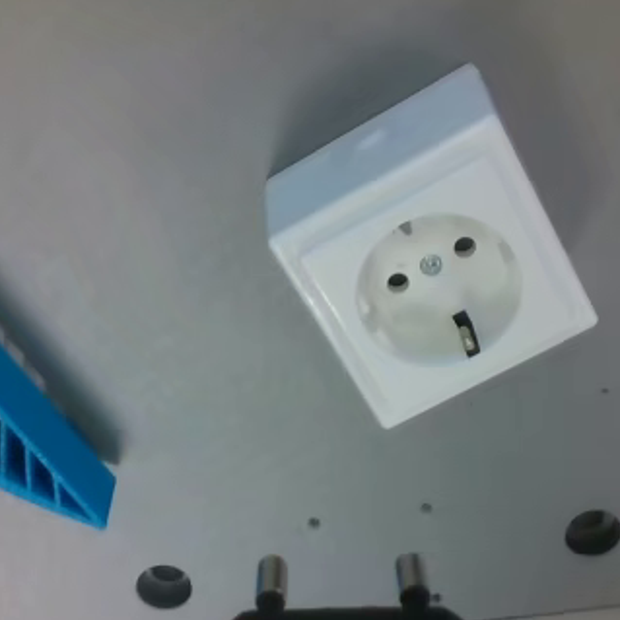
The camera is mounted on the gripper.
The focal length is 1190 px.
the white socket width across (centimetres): 5.8
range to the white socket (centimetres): 29.0
